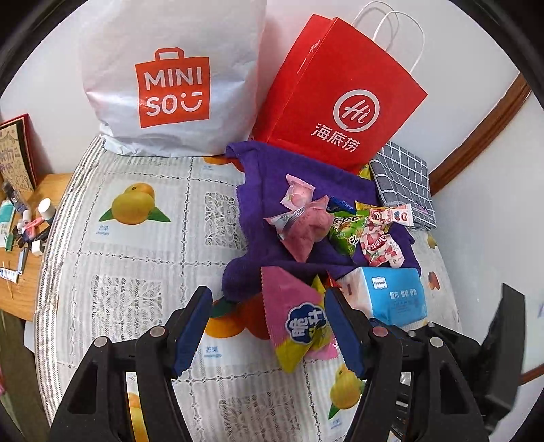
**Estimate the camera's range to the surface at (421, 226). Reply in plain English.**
The depth of the surface at (421, 226) is 475 millimeters.

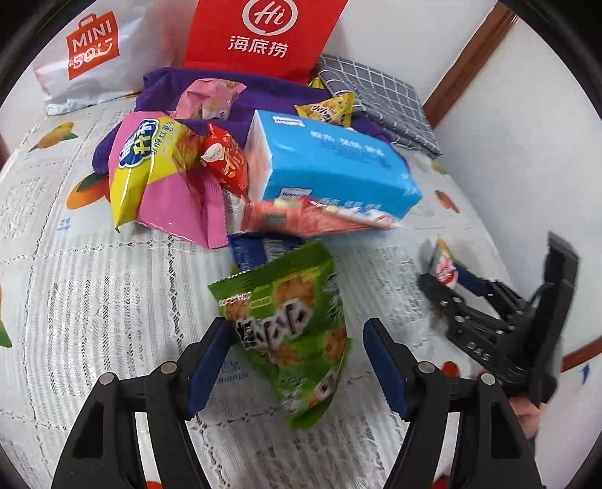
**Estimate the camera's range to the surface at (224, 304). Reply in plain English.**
The depth of the surface at (224, 304) is 104 millimeters.

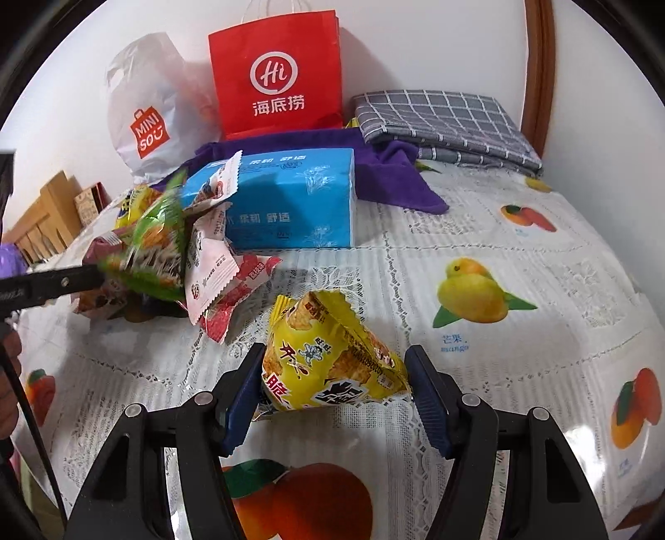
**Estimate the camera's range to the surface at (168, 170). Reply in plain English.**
The depth of the surface at (168, 170) is 410 millimeters.

